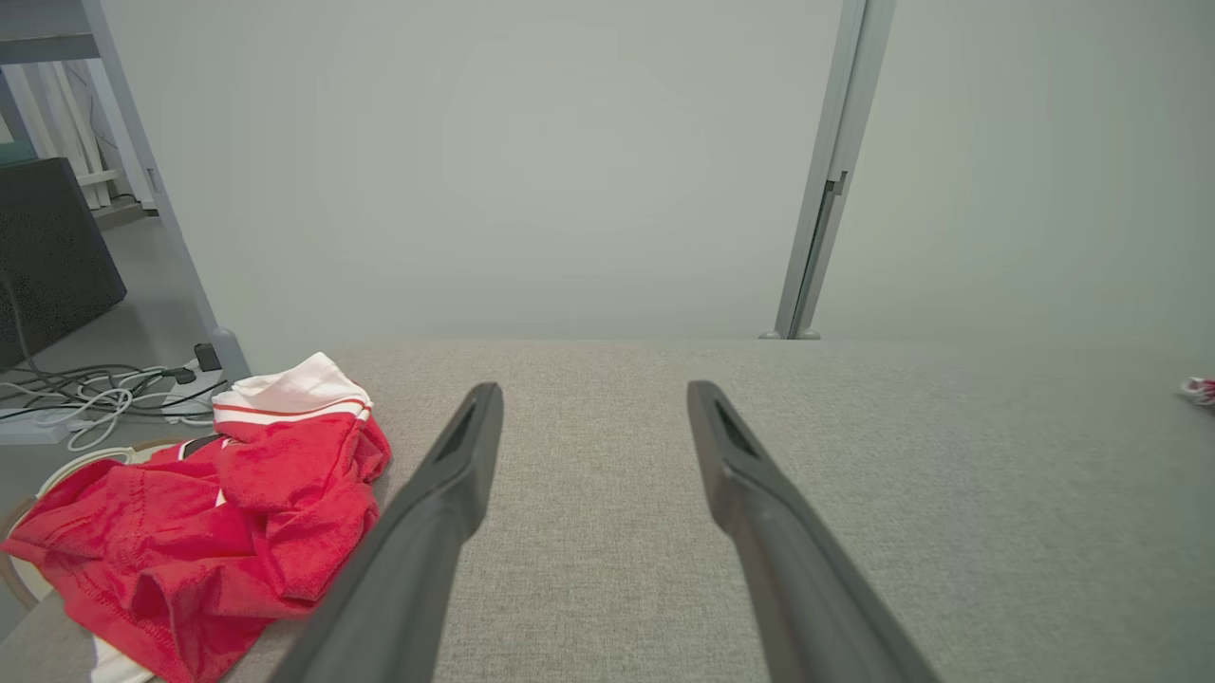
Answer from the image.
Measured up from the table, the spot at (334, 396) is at 6 centimetres.
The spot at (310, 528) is 5 centimetres above the table.
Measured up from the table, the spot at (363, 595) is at 17 centimetres.
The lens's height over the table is 22 centimetres.
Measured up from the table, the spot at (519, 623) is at 0 centimetres.
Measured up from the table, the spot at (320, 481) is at 5 centimetres.
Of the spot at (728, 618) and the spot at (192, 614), the spot at (728, 618) is lower.
